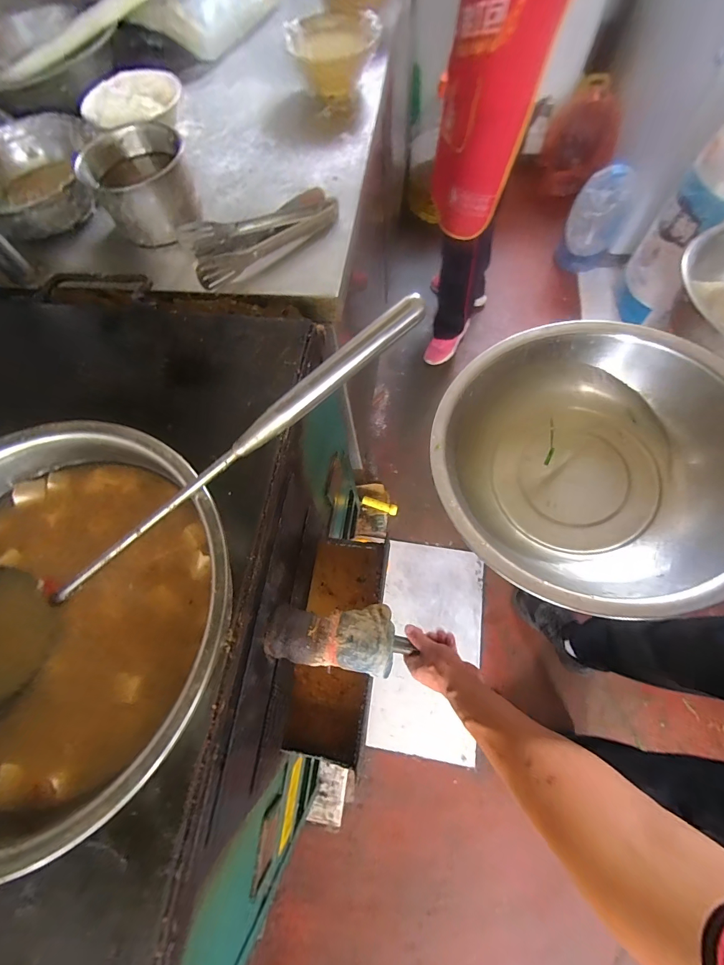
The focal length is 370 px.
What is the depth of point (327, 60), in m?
0.64
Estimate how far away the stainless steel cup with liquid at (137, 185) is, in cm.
55.0
